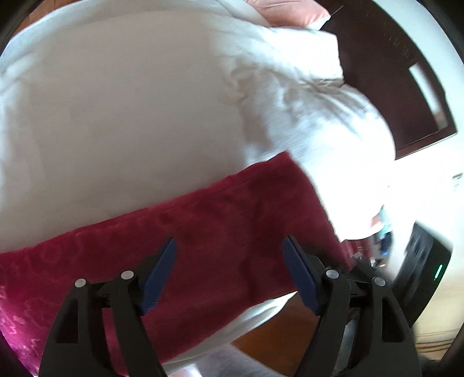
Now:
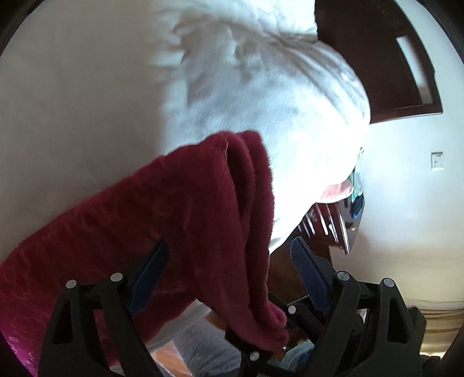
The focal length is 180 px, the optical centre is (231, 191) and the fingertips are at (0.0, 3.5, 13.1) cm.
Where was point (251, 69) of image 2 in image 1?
[297, 113]
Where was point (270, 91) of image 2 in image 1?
[312, 132]
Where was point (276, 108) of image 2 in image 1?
[317, 146]
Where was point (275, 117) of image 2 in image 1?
[317, 153]
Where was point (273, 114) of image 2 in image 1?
[315, 151]
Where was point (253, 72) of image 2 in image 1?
[299, 115]
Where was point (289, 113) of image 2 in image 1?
[327, 151]
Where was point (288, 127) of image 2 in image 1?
[326, 163]
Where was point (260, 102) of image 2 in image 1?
[305, 141]
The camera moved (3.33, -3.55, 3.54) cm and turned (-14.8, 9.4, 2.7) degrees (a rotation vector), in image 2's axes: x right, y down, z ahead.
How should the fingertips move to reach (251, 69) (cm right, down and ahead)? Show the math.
Match in image 1: (297, 113)
Lens distortion: too large to triangulate
Depth ≈ 22.0 cm
Right of the camera ≈ 2.9 cm
Down from the camera ≈ -18.0 cm
Offset = (right, down, depth) − fingertips = (2.9, -18.0, 22.0) − (0.0, 3.5, 13.1) = (2.9, -21.5, 8.9) cm
Between the fingers? no
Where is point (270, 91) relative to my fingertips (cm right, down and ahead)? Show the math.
Match in image 1: (312, 132)
Lens distortion: too large to triangulate
Depth ≈ 24.3 cm
Right of the camera ≈ 6.0 cm
Down from the camera ≈ -15.4 cm
Offset = (right, down, depth) − fingertips = (6.0, -15.4, 24.3) − (0.0, 3.5, 13.1) = (6.0, -18.9, 11.2) cm
Between the fingers? no
